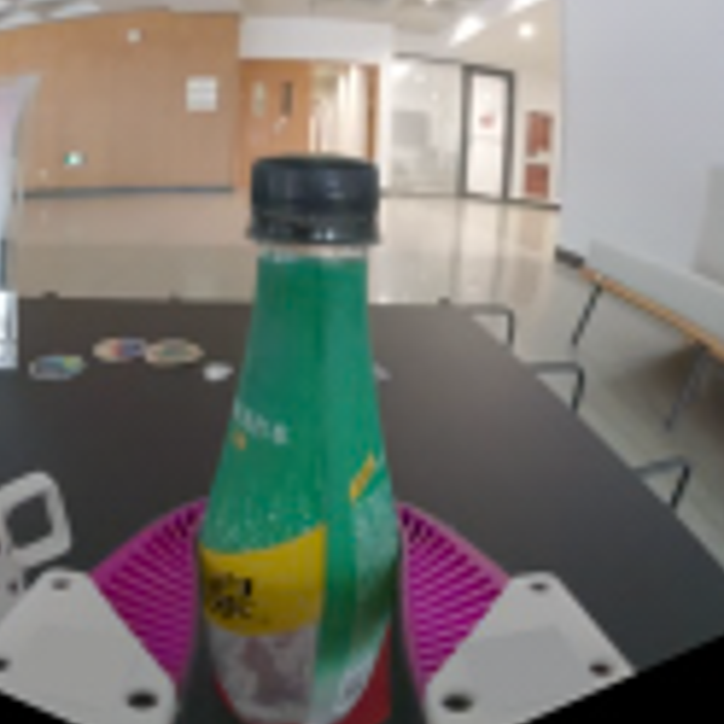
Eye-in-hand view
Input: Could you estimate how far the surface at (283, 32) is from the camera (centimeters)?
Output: About 576.6 cm.
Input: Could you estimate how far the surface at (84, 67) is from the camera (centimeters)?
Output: About 528.9 cm.
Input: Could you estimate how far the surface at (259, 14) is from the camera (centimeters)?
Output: About 559.2 cm.
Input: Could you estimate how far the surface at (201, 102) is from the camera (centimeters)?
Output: About 589.1 cm.
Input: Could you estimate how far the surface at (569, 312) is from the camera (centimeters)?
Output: About 258.5 cm.
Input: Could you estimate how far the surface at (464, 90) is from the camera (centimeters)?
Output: About 607.5 cm.
